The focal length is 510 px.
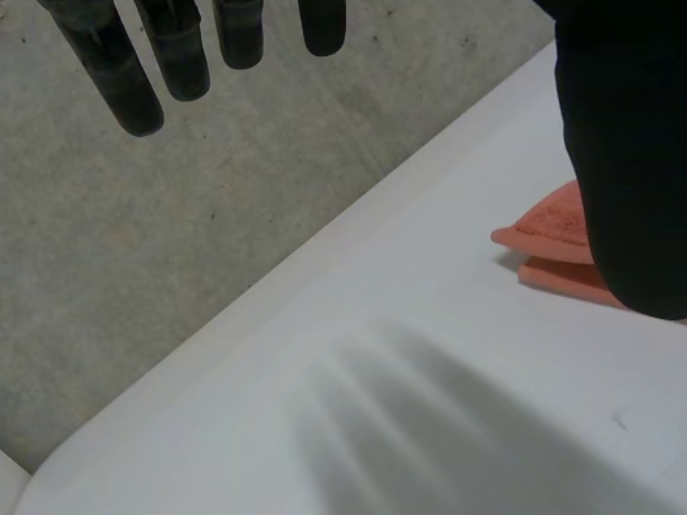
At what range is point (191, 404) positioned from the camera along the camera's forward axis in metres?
0.45

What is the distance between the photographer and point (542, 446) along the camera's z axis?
192 mm

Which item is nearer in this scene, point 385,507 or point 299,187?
point 385,507

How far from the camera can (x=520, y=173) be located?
16.32 inches

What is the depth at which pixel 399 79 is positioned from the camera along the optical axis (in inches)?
26.78

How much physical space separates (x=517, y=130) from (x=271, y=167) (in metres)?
0.30

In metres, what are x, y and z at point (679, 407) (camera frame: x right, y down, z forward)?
(0.112, 0.050, 0.171)

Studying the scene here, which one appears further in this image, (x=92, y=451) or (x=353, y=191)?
(x=353, y=191)

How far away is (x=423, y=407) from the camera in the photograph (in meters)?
0.25

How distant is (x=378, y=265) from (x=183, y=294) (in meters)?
0.30

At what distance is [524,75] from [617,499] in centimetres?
62.1

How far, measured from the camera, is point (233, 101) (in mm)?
620

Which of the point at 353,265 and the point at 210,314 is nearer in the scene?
the point at 353,265

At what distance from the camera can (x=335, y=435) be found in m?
0.28

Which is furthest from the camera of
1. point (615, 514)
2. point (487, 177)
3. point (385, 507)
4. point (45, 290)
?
point (45, 290)

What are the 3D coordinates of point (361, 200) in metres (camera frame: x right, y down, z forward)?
(0.023, -0.074, 0.664)

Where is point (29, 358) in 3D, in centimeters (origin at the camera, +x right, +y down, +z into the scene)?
(-36.7, 11.8, 59.5)

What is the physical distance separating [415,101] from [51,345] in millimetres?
551

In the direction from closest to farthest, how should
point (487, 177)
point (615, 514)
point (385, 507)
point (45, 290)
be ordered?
point (615, 514)
point (385, 507)
point (487, 177)
point (45, 290)

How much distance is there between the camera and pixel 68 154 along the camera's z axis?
0.57 m

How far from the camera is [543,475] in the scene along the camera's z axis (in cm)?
18.2

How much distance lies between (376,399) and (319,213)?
0.41 metres

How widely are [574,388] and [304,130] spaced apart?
517 millimetres
